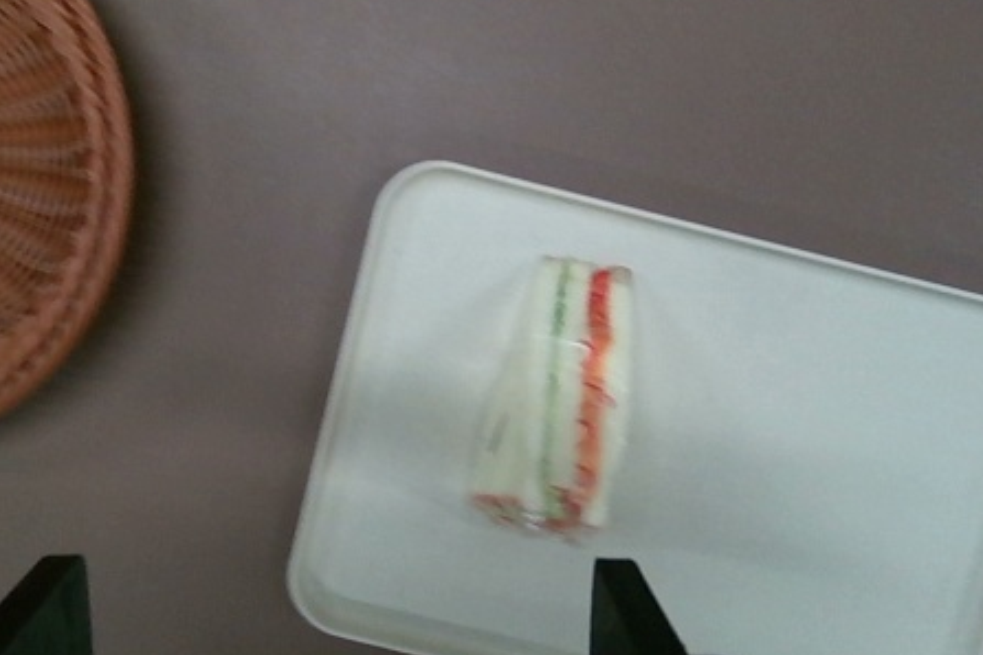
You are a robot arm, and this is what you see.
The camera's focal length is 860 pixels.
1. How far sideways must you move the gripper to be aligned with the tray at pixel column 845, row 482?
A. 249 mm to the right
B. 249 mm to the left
A
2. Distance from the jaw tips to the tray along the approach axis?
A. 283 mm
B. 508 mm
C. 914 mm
A
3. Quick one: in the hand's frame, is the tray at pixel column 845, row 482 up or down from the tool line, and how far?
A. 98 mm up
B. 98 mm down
B
